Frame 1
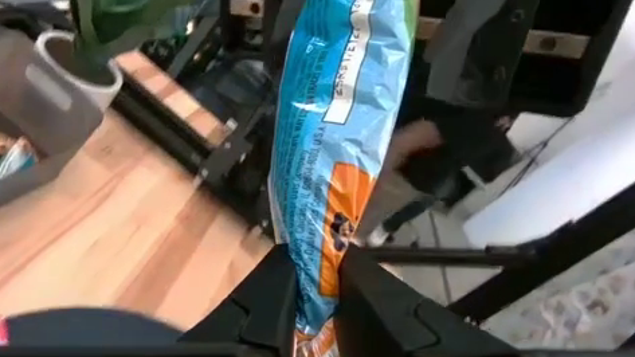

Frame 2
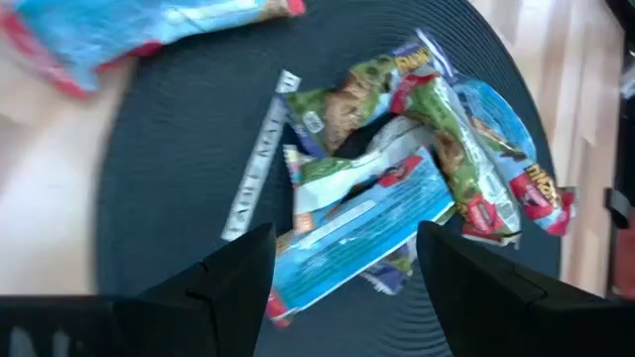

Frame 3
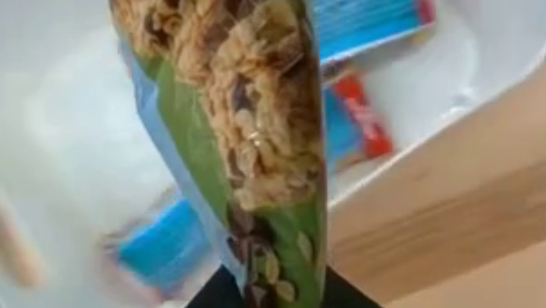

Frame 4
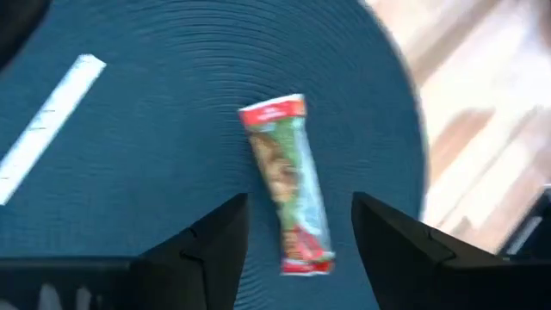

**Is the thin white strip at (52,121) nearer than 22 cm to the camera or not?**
Yep.

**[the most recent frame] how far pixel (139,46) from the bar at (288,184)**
12.7 cm.

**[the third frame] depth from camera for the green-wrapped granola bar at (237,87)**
7.9 cm.

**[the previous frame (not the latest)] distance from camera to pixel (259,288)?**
7.7 cm.

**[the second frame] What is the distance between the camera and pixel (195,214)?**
14.9 cm.

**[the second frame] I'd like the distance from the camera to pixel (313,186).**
15.2 cm.

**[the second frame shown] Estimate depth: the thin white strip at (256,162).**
16.6 cm.

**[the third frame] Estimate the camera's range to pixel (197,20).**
8.1 cm.

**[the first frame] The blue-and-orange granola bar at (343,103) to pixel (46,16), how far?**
63.7 cm.

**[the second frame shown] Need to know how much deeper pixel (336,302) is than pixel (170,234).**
3.7 cm.

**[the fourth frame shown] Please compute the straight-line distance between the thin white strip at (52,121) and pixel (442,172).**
31.4 cm.

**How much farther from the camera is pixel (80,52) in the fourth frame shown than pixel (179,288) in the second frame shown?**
9.4 cm.

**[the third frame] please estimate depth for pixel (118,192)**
26.8 cm.

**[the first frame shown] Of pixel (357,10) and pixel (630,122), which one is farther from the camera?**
Pixel (630,122).

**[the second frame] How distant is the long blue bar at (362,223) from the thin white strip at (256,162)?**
6.2 cm.

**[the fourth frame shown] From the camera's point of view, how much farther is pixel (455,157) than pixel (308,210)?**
7.7 cm.

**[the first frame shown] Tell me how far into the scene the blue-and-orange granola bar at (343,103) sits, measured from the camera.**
9.7 cm.

